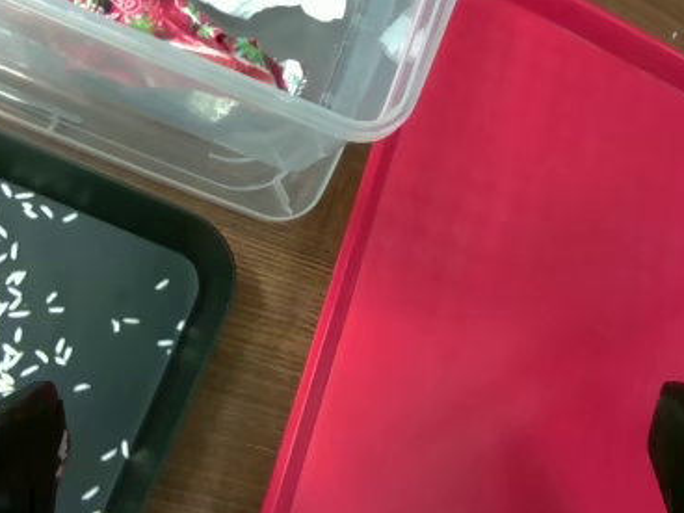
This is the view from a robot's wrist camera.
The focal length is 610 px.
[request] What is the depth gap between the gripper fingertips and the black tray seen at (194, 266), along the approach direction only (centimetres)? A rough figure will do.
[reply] 15
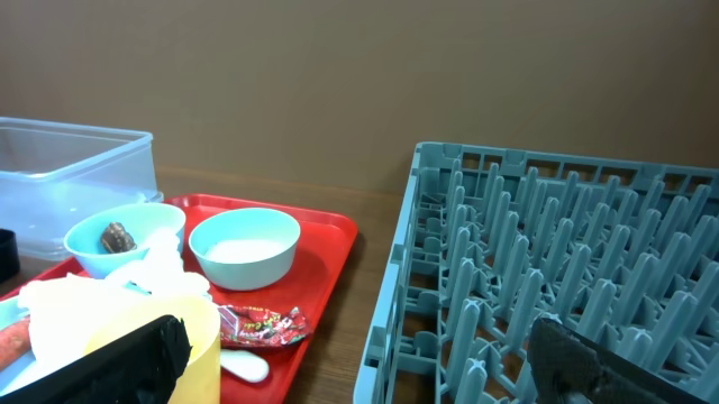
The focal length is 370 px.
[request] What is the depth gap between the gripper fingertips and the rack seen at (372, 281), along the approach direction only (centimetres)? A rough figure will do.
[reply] 27
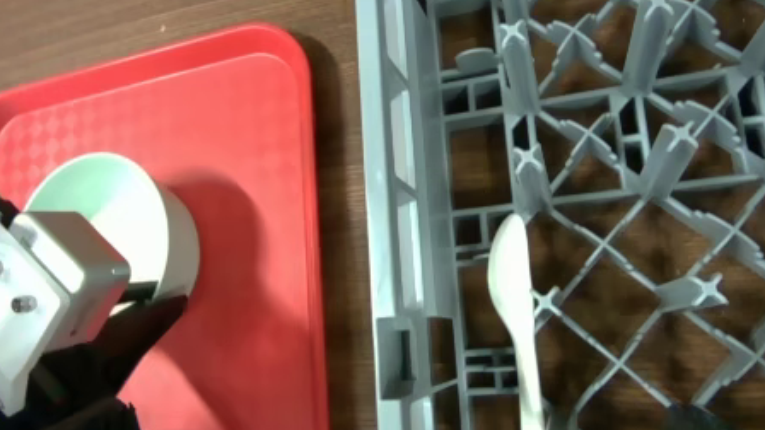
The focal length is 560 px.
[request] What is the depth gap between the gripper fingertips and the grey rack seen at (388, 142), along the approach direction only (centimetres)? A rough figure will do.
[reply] 14
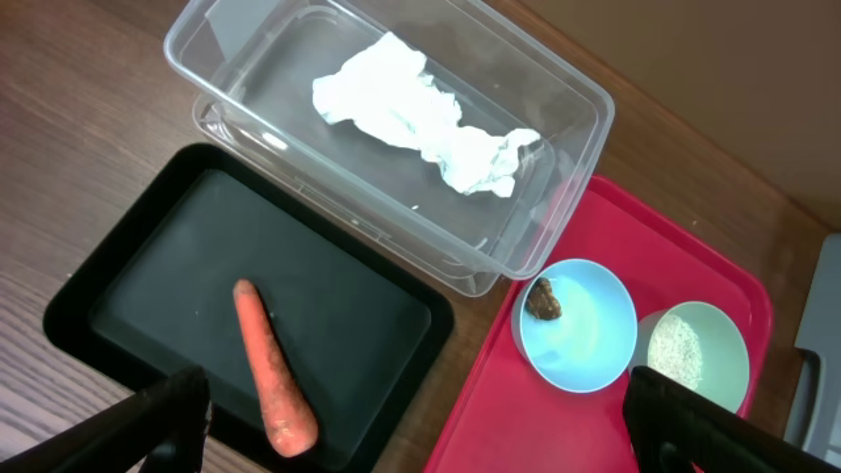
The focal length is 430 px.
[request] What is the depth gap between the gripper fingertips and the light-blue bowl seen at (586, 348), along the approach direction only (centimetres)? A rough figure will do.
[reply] 26
